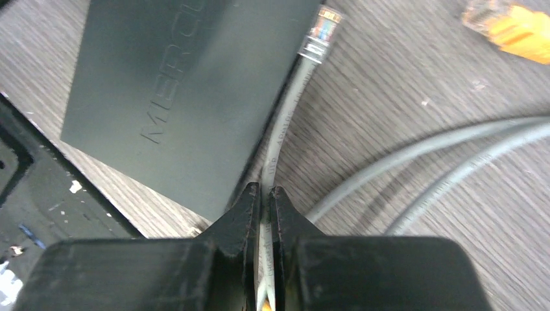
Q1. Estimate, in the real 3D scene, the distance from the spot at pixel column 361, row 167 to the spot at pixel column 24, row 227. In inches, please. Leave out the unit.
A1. 9.2

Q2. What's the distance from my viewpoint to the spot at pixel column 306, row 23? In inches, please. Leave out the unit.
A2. 4.5

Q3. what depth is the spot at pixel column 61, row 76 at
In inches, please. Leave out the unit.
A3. 6.6

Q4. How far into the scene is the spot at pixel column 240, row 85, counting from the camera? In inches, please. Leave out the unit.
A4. 5.0

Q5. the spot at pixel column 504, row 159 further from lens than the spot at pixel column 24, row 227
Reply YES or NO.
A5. NO

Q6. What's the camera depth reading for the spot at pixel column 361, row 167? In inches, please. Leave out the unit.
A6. 5.7

